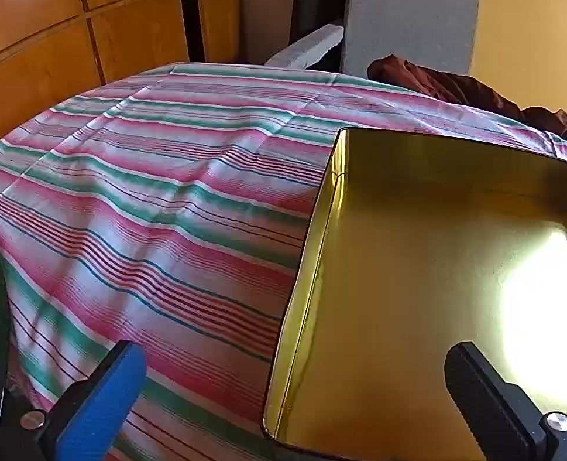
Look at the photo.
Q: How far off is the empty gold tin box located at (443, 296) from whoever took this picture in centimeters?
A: 24
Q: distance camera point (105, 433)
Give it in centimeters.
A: 8
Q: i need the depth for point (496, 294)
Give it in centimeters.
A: 23
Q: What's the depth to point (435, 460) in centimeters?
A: 16
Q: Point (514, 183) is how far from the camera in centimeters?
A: 29
